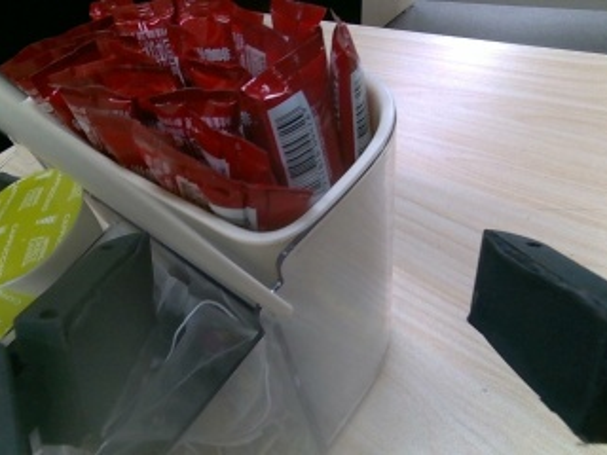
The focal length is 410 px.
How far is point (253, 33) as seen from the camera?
0.133 metres

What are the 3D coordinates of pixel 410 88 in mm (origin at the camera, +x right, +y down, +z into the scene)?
(96, -126, 377)

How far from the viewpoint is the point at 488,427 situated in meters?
0.182

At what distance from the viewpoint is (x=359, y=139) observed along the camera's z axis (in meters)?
0.122

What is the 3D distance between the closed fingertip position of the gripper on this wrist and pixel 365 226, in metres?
0.018

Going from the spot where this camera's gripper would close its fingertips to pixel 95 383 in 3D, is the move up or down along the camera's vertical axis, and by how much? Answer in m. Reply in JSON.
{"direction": "down", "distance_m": 0.019}

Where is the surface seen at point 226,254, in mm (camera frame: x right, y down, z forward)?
(-19, 7, 101)

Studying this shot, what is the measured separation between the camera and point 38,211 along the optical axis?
0.146 m

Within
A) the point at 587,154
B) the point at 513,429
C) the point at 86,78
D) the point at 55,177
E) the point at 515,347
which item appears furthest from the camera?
the point at 587,154

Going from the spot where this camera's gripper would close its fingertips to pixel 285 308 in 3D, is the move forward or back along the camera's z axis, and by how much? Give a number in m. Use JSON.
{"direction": "back", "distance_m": 0.018}

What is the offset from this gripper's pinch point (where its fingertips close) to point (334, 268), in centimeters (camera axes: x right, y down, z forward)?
(0.6, 0.5, -0.1)

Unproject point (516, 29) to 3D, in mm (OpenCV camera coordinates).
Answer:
(794, -741, 1580)

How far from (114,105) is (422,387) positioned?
0.581 feet

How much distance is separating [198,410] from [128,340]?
28mm

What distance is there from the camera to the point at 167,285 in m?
0.129

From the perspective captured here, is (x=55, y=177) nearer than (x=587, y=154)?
Yes

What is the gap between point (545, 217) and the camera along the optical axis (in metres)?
0.254

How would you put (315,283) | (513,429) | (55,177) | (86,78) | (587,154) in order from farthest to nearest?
(587,154) > (513,429) > (55,177) > (86,78) > (315,283)

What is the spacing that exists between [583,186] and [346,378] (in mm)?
206

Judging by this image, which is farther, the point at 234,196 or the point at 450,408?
the point at 450,408

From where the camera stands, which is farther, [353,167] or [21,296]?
[21,296]

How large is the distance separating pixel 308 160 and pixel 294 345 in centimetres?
5.1

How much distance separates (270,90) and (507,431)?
6.81 inches

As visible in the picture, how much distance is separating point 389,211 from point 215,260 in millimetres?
65

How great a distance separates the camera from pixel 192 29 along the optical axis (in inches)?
6.13

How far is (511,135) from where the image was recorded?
1.014ft

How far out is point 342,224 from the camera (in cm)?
10.4
